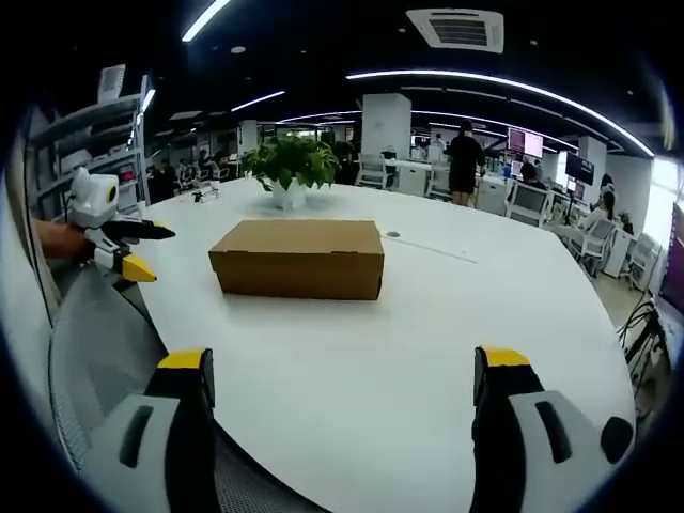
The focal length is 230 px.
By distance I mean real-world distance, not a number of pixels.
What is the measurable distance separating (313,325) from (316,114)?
6.473m

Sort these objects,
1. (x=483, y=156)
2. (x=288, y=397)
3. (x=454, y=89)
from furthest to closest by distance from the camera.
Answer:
(x=454, y=89) > (x=483, y=156) > (x=288, y=397)

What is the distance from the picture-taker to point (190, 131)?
4.734m

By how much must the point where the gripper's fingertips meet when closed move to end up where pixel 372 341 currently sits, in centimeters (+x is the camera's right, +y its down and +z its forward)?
(3.0, 6.9, 17.0)

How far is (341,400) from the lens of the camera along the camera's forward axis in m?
0.216

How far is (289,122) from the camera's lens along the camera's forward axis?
5575mm

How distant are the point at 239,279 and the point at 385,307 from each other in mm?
258

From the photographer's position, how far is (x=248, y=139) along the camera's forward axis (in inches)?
217.20

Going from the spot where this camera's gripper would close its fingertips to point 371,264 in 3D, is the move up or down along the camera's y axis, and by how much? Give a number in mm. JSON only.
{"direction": "up", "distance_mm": 37}

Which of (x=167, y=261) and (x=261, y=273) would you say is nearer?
(x=261, y=273)

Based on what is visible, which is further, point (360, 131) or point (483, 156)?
point (360, 131)

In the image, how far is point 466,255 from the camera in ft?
1.736

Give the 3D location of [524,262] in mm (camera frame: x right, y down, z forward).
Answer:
(519, 27, 492)

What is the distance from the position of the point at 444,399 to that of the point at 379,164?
3.507 meters

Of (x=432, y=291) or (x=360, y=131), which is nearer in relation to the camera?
(x=432, y=291)

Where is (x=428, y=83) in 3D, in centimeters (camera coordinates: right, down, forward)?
(192.8, -383.4, 377.6)

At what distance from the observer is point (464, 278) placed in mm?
437

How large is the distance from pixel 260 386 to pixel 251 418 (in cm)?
4.6

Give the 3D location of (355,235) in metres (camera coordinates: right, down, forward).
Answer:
(0.022, -0.030, 0.399)

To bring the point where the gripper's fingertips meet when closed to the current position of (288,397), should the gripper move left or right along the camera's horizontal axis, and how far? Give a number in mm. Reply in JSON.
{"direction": "left", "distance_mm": 74}

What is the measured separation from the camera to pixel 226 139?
211.64 inches

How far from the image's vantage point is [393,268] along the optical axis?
0.477 m

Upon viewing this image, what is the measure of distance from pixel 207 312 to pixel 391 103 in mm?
6118

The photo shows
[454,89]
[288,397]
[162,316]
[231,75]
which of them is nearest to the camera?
[288,397]

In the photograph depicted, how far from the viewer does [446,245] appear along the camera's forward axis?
1.919 ft

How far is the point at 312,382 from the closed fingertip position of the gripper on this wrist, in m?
0.156

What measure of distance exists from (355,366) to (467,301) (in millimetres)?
246
